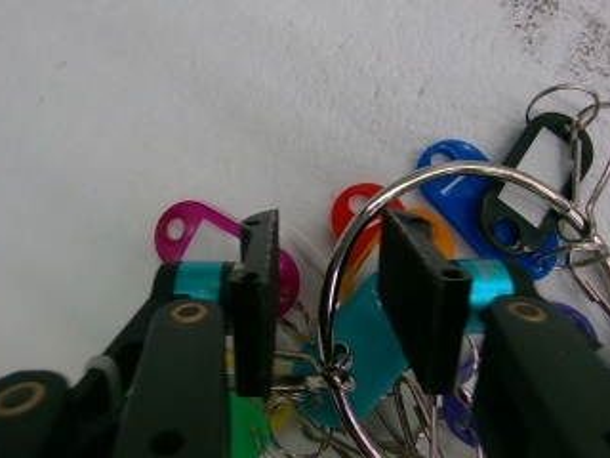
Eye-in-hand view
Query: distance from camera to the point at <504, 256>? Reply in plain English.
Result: From the viewpoint of this photo, the point at <504, 256> is 11.5 centimeters away.
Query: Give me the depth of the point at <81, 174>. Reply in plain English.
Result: Seen from the camera, the point at <81, 174> lies at a depth of 13.1 centimeters.
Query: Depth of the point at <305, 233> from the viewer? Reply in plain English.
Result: The depth of the point at <305, 233> is 12.5 centimeters.
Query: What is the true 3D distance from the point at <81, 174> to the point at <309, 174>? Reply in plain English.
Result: A straight line from the point at <81, 174> to the point at <309, 174> would be 7.4 centimeters long.
